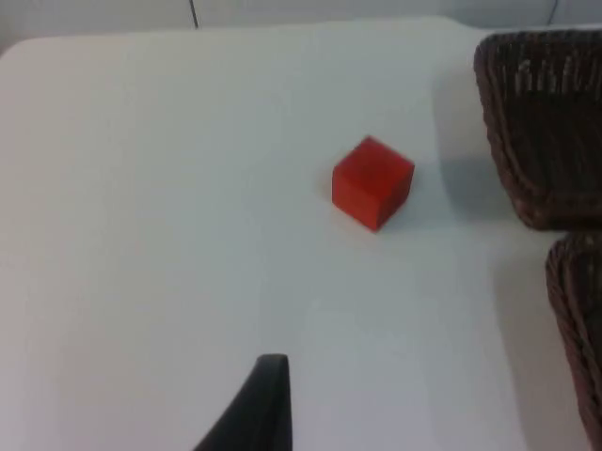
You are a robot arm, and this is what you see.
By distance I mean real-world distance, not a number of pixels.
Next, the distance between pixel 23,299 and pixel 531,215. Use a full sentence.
Going straight from pixel 23,299 to pixel 531,215 covers 41.6 centimetres.
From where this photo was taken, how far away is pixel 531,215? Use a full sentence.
Pixel 531,215 has a depth from the camera of 46.8 centimetres.
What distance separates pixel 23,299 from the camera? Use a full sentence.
The scene depth at pixel 23,299 is 47.0 centimetres.
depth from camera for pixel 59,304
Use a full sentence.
The distance between the lens and pixel 59,304 is 46.6 centimetres.
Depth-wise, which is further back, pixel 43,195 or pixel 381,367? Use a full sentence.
Between pixel 381,367 and pixel 43,195, the one that lies farther from the camera is pixel 43,195.
